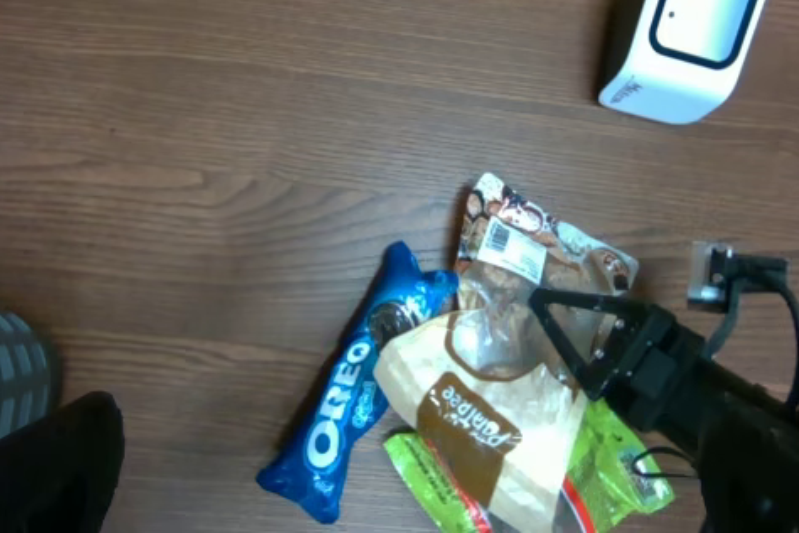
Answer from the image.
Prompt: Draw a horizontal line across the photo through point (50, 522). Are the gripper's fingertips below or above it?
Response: above

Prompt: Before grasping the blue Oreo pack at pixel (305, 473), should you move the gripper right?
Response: no

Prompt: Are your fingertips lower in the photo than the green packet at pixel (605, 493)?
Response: no

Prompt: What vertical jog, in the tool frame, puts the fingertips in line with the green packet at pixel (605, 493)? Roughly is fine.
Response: down 28cm

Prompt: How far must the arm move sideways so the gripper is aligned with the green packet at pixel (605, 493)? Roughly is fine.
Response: right 15cm

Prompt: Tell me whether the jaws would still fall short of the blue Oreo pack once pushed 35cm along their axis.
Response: no

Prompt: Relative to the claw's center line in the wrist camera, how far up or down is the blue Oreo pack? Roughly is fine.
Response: down 23cm

